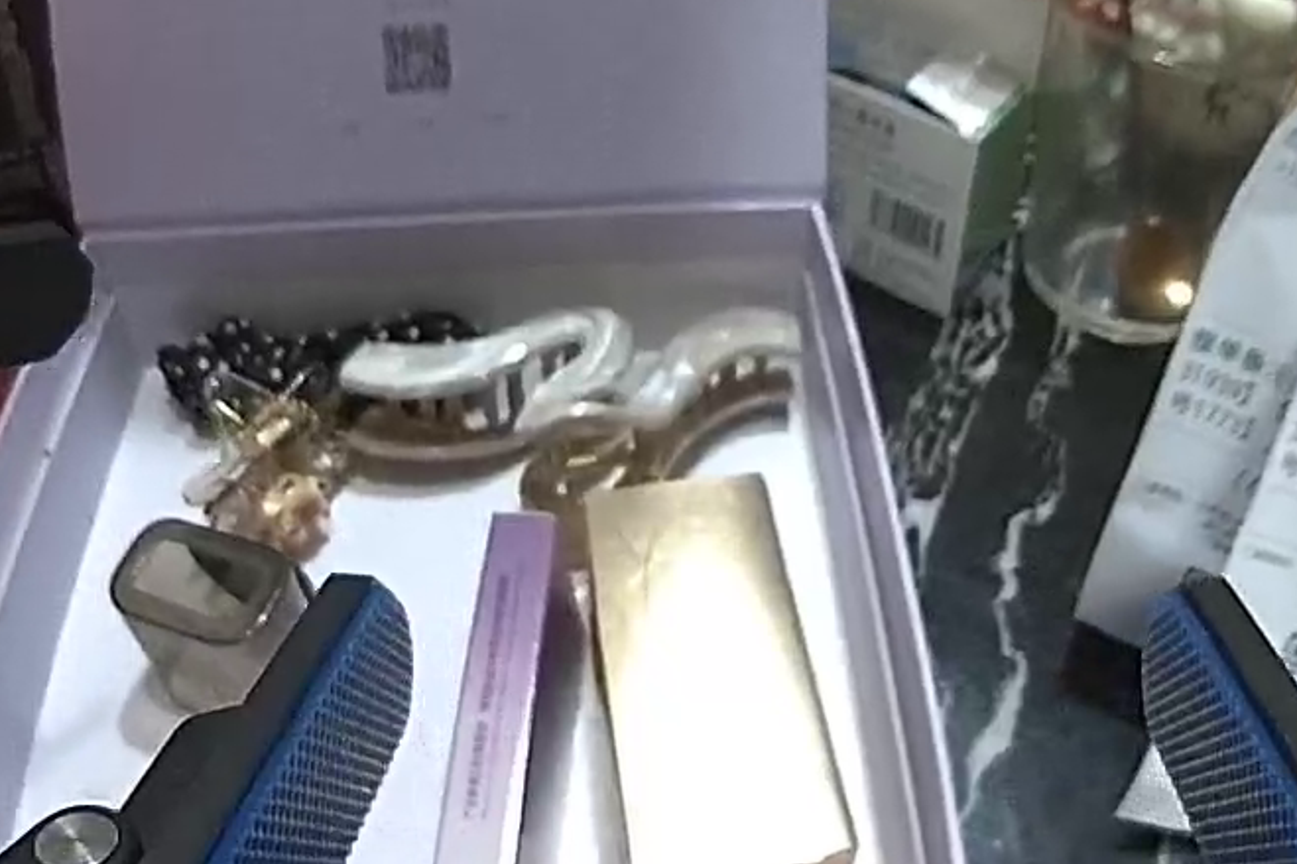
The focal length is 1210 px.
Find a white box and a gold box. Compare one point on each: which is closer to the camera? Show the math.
White box: pixel (935, 809), depth ≈ 21.4 cm
Gold box: pixel (707, 691), depth ≈ 24.3 cm
Comparison: 21.4 < 24.3
Closer to the camera: white box
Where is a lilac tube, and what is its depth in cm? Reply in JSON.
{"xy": [498, 739], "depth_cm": 21.7}
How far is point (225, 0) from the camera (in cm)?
30.5
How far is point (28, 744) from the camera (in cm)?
25.0
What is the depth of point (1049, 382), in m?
0.375
